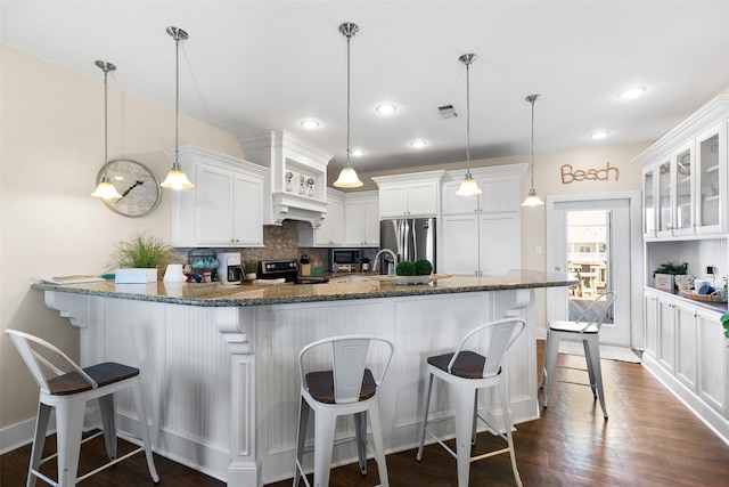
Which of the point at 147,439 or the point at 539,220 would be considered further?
the point at 539,220

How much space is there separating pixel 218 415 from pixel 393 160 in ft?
13.5

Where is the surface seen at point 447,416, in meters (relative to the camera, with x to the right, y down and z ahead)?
(0.55, 1.16, 2.34)

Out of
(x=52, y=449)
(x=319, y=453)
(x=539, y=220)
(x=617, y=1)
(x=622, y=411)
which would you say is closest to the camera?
(x=319, y=453)

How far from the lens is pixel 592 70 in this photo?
261cm

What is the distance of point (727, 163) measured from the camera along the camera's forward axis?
94.5 inches

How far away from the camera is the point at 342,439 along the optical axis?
2.08 meters

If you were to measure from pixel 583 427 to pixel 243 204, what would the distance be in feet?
11.6

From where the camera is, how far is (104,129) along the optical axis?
2.80m

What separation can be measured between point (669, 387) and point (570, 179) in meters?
2.61

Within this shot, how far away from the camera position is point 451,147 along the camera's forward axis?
460 cm

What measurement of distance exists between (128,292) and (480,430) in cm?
240

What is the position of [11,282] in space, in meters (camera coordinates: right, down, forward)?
(-2.32, 0.25, 2.30)

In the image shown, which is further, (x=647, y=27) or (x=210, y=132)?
(x=210, y=132)

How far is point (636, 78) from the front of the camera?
2.73 meters

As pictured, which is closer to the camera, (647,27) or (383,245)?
(647,27)

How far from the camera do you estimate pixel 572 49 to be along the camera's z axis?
7.68ft

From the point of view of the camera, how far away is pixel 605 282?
4.59 m

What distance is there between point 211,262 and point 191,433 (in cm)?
182

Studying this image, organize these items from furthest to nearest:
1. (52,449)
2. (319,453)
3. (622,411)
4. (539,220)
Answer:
(539,220)
(622,411)
(52,449)
(319,453)

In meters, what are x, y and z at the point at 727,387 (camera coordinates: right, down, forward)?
(2.46, 0.97, 2.37)

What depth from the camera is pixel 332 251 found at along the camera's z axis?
5887mm

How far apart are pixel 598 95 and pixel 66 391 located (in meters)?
4.20
